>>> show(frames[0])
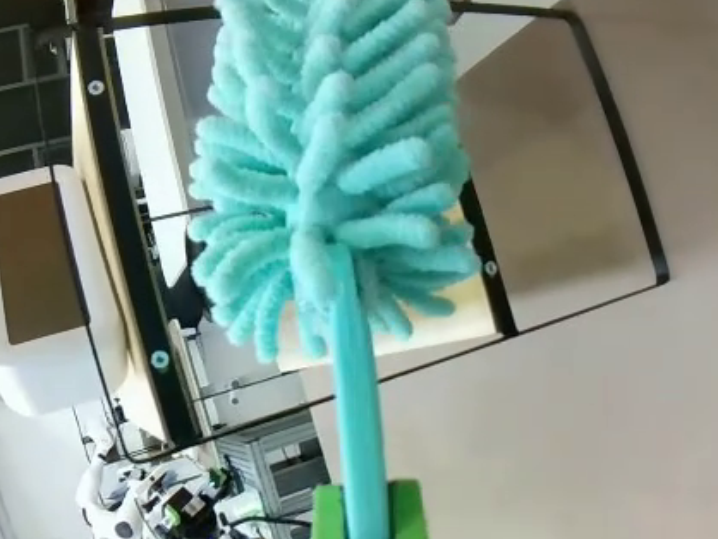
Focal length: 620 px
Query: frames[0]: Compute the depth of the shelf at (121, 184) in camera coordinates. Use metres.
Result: 0.269 meters
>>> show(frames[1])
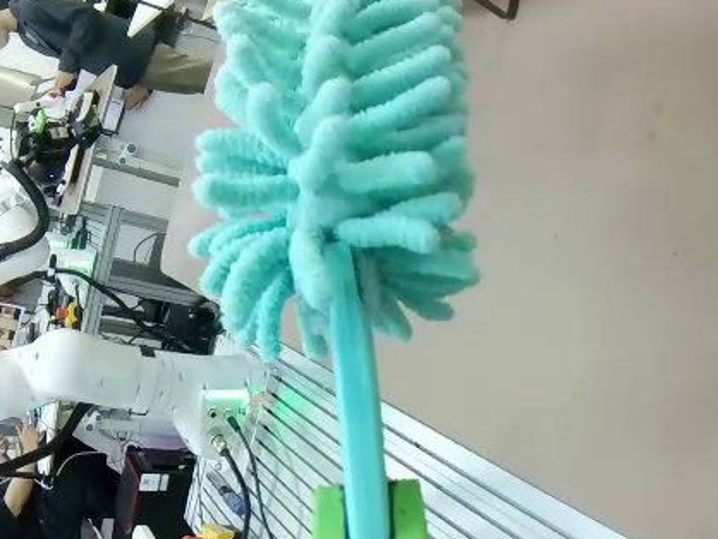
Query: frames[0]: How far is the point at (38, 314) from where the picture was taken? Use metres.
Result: 0.267 meters
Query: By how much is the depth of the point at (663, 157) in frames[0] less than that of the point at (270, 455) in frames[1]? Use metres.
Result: 0.598 meters
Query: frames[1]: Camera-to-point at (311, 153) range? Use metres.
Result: 0.122 meters
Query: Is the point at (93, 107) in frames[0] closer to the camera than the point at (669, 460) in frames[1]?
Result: yes
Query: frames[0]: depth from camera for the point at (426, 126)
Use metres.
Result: 0.129 meters
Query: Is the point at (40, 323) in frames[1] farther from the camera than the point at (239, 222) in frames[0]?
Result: yes
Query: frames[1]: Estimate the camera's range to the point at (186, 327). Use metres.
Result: 2.614 meters
